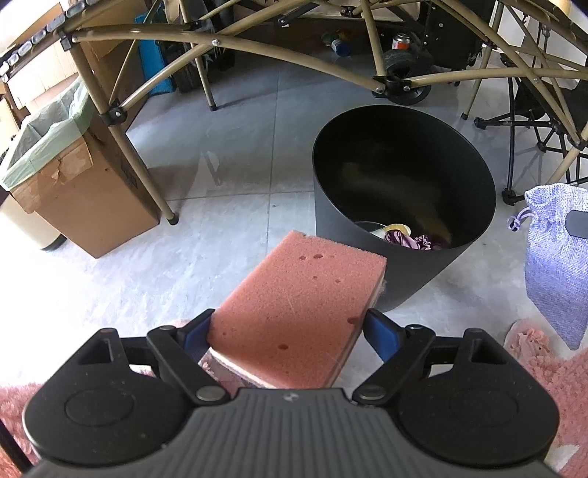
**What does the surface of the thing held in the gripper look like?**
It is mostly smooth, with a few small dark spots or dents scattered across it.

**Say the depth of the bin at (401, 206). Report lengths in centimeters. Leave out the unit.**
45.9

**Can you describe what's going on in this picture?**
A black two-fingered gripper is holding a reddish-brown block above a pale grey floor. Behind it stands a round dark bin with a few small items inside, and a lined cardboard box sits off to the left. Tan poles with black joints cross the top of the view, and a lavender fabric item is at the right.

**From where this photo was taken, how far away is the spot at pixel (188, 307)? Report lengths in centimeters. Leave out the unit.**
49.2

**Estimate depth: the sponge at (300, 313). Report lengths in centimeters. Leave out the unit.**
13.1

